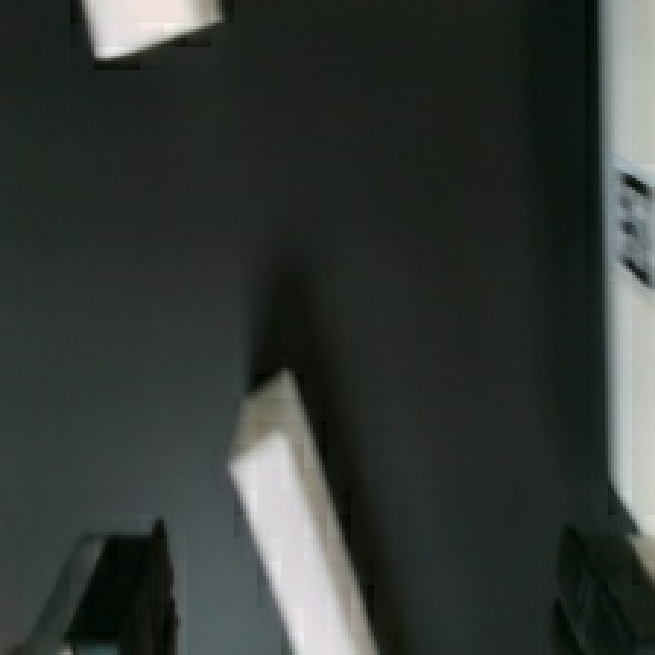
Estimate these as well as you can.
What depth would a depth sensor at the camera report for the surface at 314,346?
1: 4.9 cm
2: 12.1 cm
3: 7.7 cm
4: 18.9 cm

4

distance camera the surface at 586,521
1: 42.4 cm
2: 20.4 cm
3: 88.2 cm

2

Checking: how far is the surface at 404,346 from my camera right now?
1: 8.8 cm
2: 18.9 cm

2

